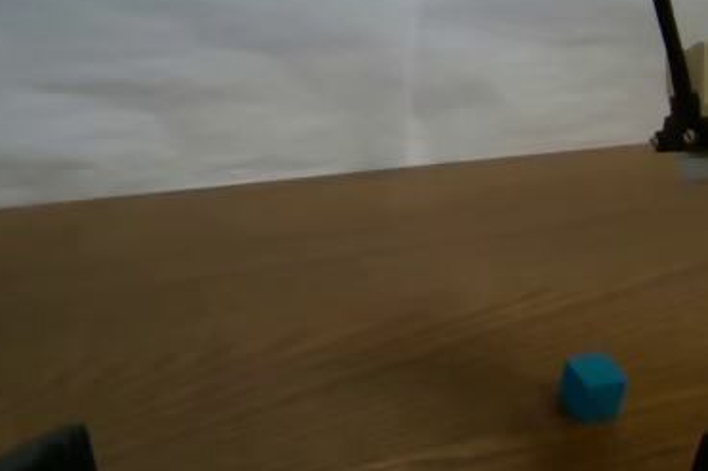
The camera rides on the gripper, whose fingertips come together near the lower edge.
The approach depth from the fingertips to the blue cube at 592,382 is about 8.3 in.
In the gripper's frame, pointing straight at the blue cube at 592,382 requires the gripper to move down.
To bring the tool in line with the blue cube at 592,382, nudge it right.
